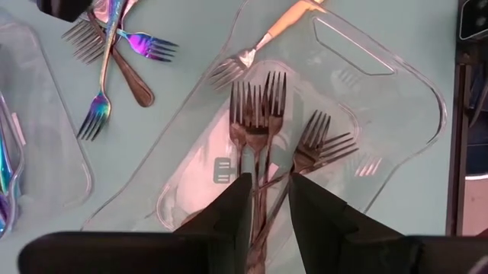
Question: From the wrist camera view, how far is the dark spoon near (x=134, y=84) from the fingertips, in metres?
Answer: 0.238

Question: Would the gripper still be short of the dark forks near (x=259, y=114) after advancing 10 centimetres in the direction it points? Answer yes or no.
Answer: yes

